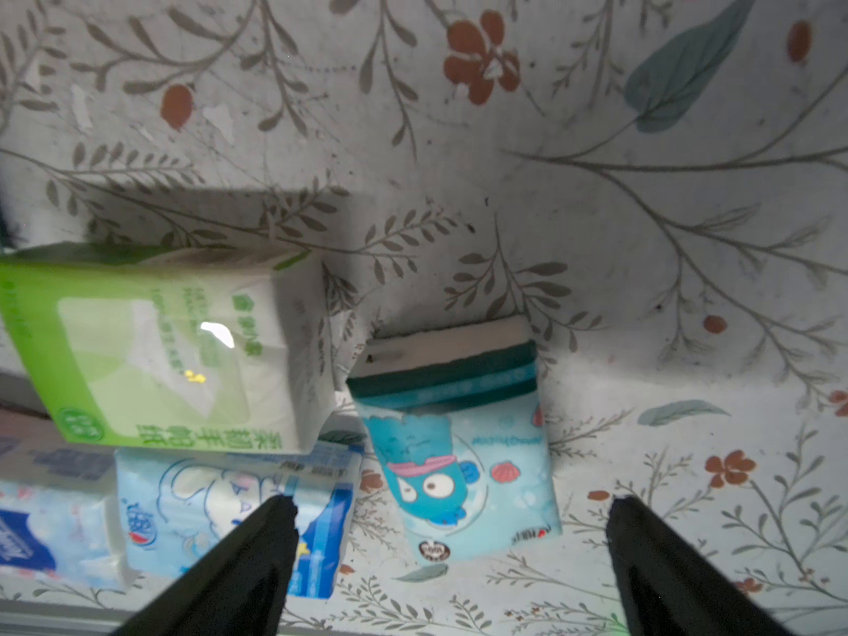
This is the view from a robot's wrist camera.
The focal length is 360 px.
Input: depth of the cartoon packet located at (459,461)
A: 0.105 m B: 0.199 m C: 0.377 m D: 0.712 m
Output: A
